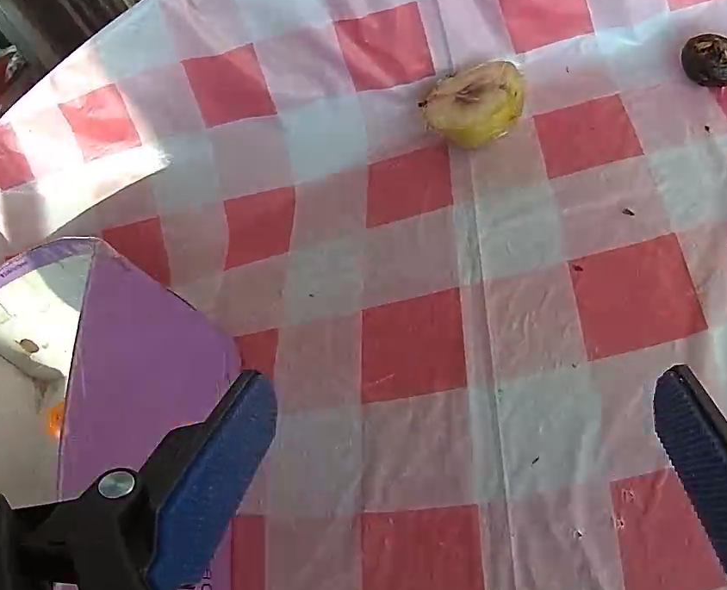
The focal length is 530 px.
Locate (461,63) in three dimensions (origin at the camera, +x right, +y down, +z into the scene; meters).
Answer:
(0.060, -0.149, 0.316)

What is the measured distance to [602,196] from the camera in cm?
25.3

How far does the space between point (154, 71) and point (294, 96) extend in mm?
101

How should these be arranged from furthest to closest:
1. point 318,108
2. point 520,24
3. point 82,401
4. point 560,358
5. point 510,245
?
point 318,108 → point 520,24 → point 510,245 → point 560,358 → point 82,401

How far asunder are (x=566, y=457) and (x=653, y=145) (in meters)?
0.18

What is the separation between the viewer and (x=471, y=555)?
0.20m

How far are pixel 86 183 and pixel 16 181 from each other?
0.07 m

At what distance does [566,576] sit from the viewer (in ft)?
0.59

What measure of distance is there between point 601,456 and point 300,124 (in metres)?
0.28

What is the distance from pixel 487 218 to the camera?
28.2cm

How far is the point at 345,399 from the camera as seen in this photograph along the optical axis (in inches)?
10.59

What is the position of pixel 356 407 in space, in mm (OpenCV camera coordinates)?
(-5, 57, 264)

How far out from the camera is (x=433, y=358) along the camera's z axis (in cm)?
25.7

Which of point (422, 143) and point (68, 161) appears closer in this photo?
point (422, 143)

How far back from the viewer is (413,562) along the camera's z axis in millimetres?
212

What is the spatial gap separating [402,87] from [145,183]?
210 mm

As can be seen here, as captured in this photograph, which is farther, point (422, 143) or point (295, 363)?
point (422, 143)

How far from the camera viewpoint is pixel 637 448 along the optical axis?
0.622ft

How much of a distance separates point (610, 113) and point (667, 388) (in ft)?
0.78

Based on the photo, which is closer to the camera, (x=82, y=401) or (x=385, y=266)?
(x=82, y=401)

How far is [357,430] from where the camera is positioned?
257 mm

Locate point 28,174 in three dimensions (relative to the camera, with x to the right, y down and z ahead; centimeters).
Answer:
(-28.6, -8.8, 37.4)

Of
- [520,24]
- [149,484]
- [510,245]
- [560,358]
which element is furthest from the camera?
[520,24]
